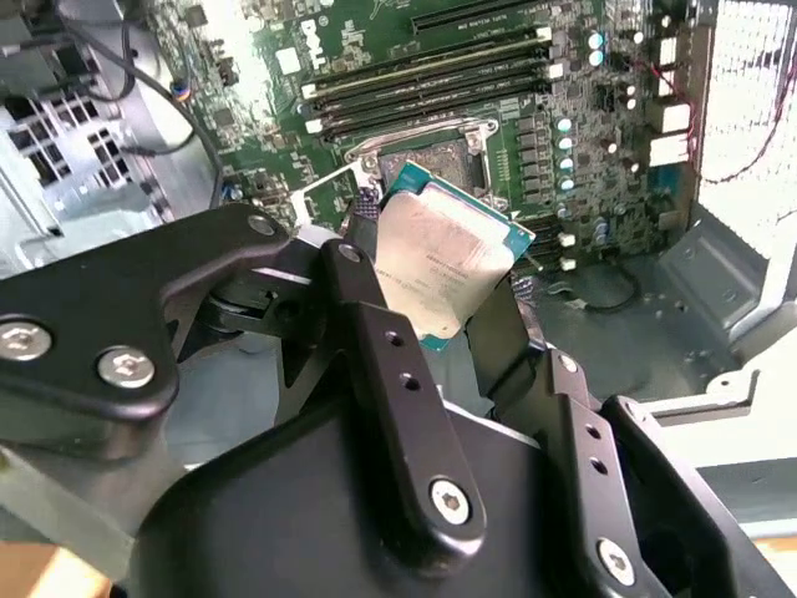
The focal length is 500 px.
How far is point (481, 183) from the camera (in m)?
0.339
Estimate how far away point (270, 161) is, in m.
0.338
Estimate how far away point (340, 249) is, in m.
0.112
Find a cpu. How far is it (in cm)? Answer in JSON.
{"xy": [438, 261], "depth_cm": 14.2}
